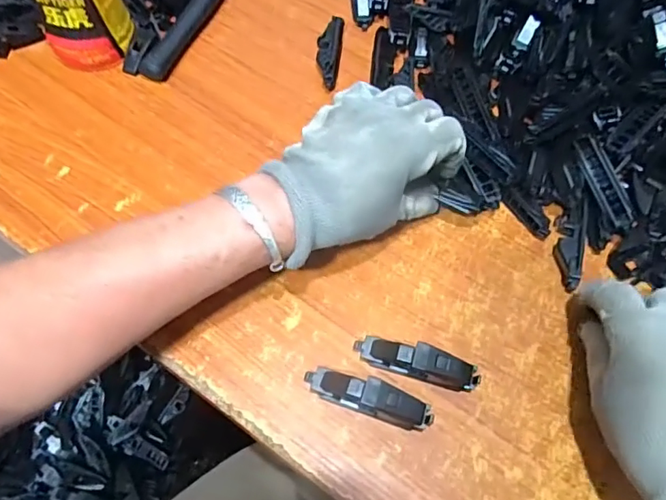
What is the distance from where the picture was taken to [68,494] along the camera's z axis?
647 millimetres

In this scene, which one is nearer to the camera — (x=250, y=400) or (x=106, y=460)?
(x=250, y=400)

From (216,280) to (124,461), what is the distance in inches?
19.54

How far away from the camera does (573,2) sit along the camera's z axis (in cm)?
41.1

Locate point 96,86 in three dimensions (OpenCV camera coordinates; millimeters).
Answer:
(-203, -140, 451)

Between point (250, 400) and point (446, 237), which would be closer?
point (250, 400)

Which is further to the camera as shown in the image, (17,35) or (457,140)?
(17,35)

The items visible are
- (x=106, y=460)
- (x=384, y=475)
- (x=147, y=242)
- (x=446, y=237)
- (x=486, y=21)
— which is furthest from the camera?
(x=106, y=460)

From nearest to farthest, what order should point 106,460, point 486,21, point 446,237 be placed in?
point 446,237 → point 486,21 → point 106,460

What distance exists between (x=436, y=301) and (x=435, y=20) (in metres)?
0.257

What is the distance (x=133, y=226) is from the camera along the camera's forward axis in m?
0.291

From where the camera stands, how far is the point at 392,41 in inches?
18.37

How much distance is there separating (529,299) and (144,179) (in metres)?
0.304

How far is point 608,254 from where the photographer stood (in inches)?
15.66

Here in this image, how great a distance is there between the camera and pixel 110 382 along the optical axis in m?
0.740

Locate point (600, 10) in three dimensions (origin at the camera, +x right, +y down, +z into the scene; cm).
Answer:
(19.9, -17.8, 38.7)

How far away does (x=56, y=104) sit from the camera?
0.441m

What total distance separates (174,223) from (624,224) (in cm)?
31.6

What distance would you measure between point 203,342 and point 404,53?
1.028ft

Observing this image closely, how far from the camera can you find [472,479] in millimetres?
320

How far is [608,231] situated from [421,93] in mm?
193

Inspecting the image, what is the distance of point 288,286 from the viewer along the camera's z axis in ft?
1.228

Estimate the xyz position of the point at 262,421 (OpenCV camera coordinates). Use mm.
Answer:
(-44, 108, 332)
